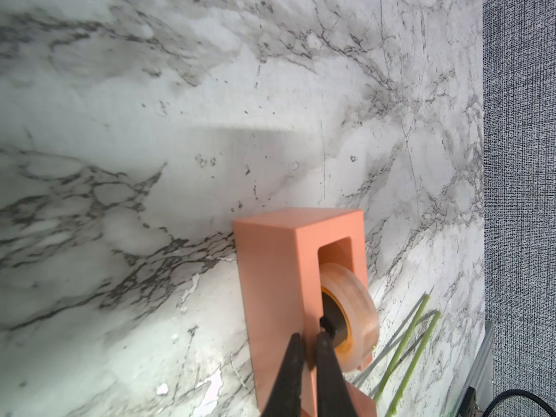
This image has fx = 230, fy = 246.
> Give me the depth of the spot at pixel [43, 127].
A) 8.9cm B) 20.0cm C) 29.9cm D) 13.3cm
A) 8.9cm
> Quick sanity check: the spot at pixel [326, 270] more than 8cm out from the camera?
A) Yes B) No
A) Yes
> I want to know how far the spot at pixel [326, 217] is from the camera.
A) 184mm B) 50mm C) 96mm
C) 96mm
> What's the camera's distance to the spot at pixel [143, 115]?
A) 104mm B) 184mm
A) 104mm
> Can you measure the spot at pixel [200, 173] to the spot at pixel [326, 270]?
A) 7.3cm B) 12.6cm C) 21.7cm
A) 7.3cm
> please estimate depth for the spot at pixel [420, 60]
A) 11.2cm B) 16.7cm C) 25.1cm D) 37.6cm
C) 25.1cm
